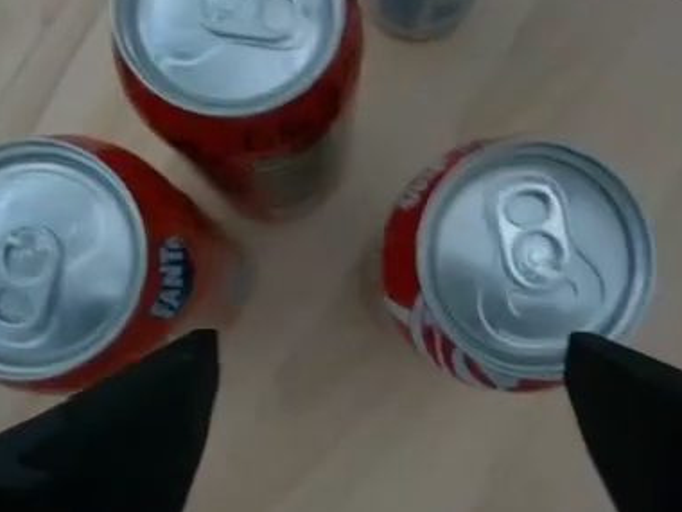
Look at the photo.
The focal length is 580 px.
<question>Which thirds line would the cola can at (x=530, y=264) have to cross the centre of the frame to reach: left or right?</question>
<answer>Left.</answer>
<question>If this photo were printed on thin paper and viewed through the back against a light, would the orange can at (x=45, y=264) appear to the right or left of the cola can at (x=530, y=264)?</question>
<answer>Right.</answer>
